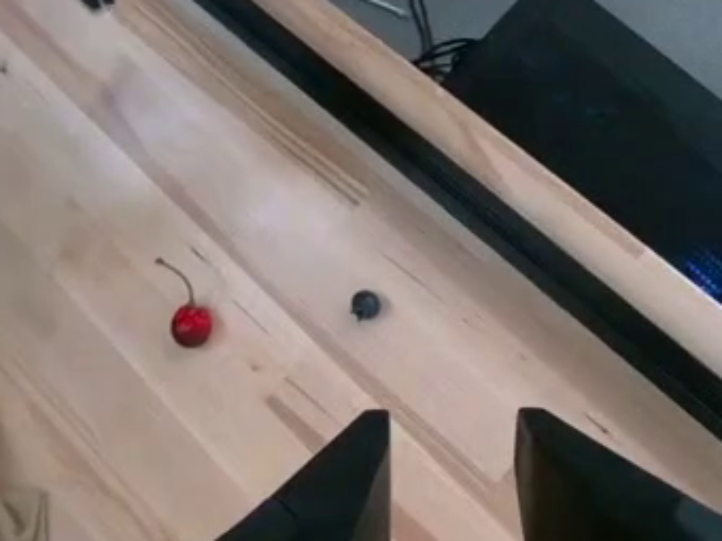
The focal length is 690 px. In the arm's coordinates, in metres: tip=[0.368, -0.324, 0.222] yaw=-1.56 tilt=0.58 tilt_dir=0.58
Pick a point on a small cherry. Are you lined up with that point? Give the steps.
Small cherry: at (192, 325)
Where the gripper would land: (579, 416)
Error right in the picture ≈ -0.202 m
Error up in the picture ≈ 0.048 m
Picture right, in the arm's axes = (cos(yaw), sin(yaw)) = (cos(-1.56), sin(-1.56)) = (0.011, -1.000)
Picture up, in the arm's axes = (-sin(yaw), cos(yaw)) = (1.000, 0.011)
Move = error right · picture right + error up · picture up = -0.202 · (0.011, -1.000) + 0.048 · (1.000, 0.011) = (0.046, 0.203) m
Goal = tip + move = (0.368, -0.324) + (0.046, 0.203) = (0.414, -0.121) m
Distance to move = √(0.046² + 0.203²) = 0.208 m
Lined up (within 0.02 m)? 0.208 ≥ 0.02, so no
